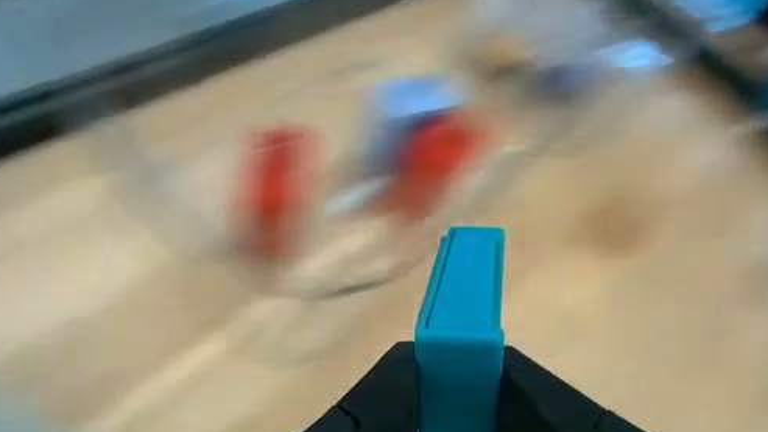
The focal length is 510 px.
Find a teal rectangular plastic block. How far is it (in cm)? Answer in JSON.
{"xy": [460, 348], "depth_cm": 8.8}
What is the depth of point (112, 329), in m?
0.24
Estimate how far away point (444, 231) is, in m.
0.33
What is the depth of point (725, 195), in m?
0.44
